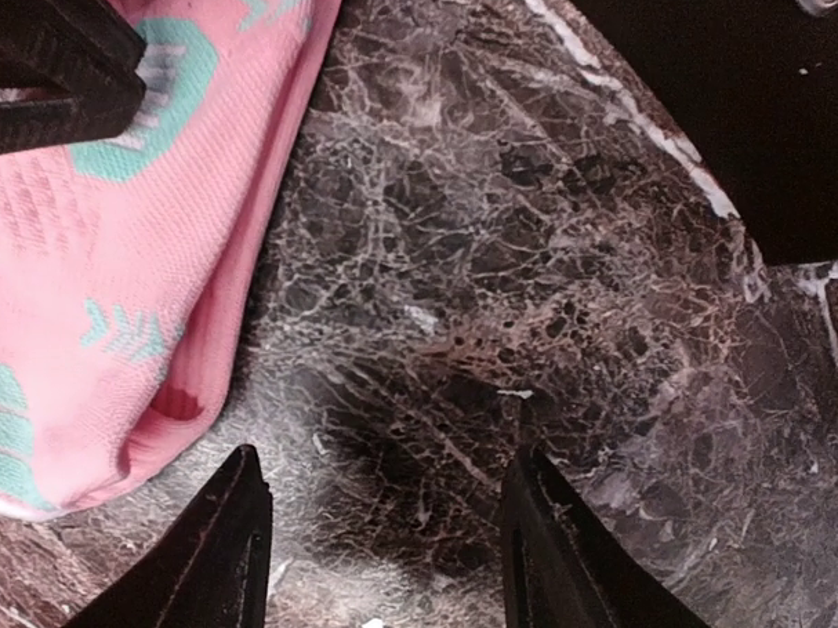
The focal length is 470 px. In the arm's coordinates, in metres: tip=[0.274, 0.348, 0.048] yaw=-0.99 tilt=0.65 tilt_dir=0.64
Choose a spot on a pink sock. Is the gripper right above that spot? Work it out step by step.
Pink sock: pixel (106, 286)
Where the gripper would land: (395, 437)
Error right in the image ≈ -0.069 m
Error up in the image ≈ 0.037 m
Image right, in the arm's axes = (cos(yaw), sin(yaw)) = (cos(-0.99), sin(-0.99)) = (0.549, -0.836)
Image up, in the arm's axes = (-sin(yaw), cos(yaw)) = (0.836, 0.549)
Move = error right × image right + error up × image up = -0.069 × (0.549, -0.836) + 0.037 × (0.836, 0.549) = (-0.007, 0.078) m
New position = tip + move = (0.274, 0.348) + (-0.007, 0.078) = (0.267, 0.426) m
Length of the move = √((-0.007)² + 0.078²) = 0.078 m
Lined up (within 0.02 m)? 0.078 ≥ 0.02, so no
